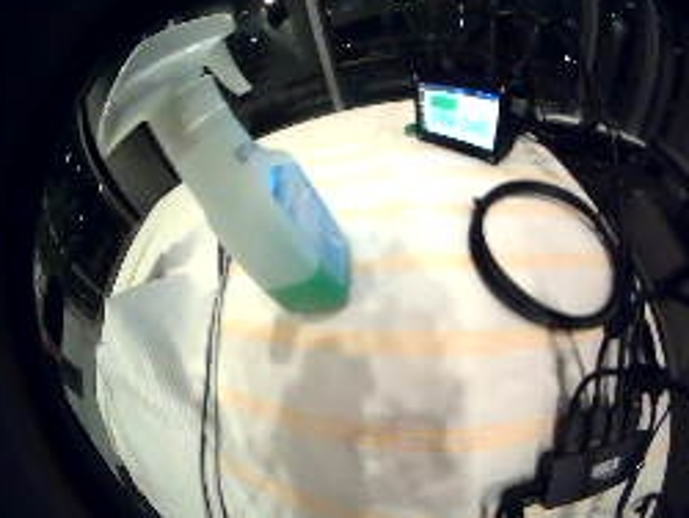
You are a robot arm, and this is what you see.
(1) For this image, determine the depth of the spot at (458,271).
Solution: Around 0.152 m.
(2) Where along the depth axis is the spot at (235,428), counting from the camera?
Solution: Around 0.138 m.
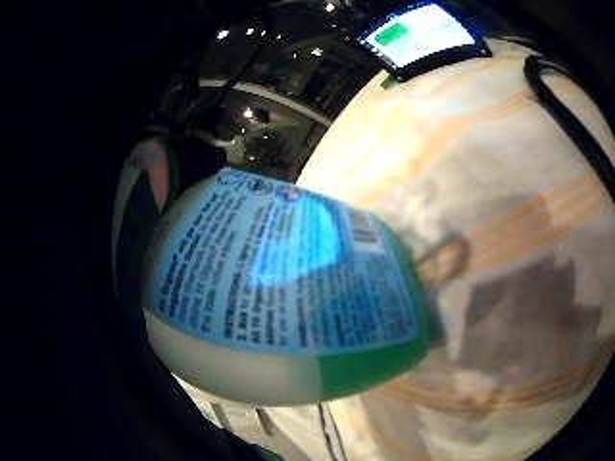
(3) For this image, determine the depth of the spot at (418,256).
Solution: Around 0.078 m.
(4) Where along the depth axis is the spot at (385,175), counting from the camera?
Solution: Around 0.118 m.
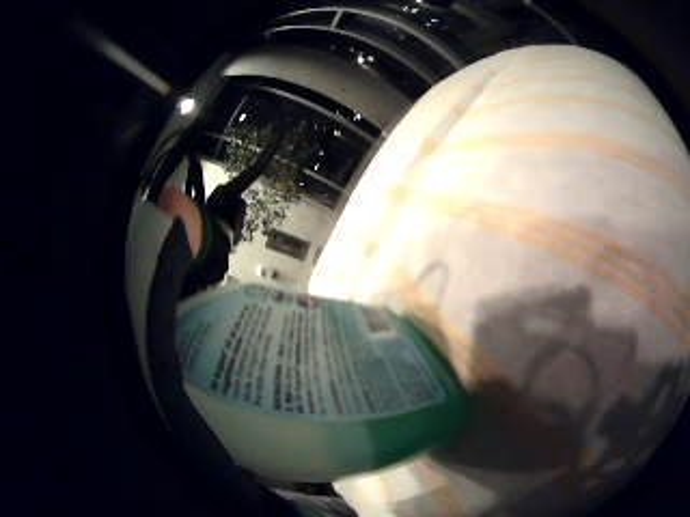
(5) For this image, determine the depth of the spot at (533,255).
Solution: Around 0.040 m.
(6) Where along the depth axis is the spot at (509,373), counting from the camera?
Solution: Around 0.034 m.
